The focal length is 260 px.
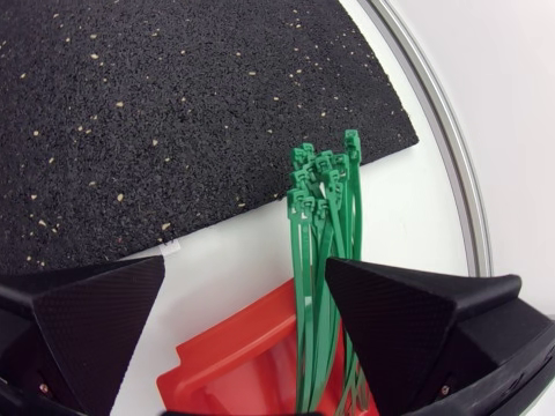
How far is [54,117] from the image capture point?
0.136 meters

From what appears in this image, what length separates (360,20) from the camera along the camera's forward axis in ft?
1.063

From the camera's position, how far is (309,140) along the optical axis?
0.736ft

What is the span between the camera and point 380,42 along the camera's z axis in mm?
335

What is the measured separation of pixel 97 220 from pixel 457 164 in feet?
1.480

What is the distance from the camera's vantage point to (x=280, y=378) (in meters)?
0.194

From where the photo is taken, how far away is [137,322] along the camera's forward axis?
0.245 feet

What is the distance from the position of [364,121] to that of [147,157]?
8.45 inches

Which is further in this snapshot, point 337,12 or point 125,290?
point 337,12

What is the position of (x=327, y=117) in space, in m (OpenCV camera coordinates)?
(0.049, -0.086, 0.238)

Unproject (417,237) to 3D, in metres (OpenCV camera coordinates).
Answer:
(0.176, 0.038, 0.294)

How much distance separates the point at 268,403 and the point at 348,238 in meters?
0.167

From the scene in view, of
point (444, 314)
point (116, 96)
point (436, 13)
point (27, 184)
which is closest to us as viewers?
point (444, 314)

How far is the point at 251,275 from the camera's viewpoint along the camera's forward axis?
7.88 inches

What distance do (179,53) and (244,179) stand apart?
0.124m

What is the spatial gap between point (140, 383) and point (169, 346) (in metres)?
0.044

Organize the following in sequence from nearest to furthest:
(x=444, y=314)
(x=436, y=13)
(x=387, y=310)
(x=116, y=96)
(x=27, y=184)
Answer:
1. (x=444, y=314)
2. (x=387, y=310)
3. (x=27, y=184)
4. (x=116, y=96)
5. (x=436, y=13)

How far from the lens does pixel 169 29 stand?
0.182 meters

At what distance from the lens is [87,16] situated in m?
0.147

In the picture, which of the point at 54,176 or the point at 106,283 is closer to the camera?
the point at 106,283

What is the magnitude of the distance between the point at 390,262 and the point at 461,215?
0.203 metres

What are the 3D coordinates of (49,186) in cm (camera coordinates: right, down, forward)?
(-15.8, -1.3, 13.2)

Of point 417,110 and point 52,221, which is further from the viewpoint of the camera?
point 417,110
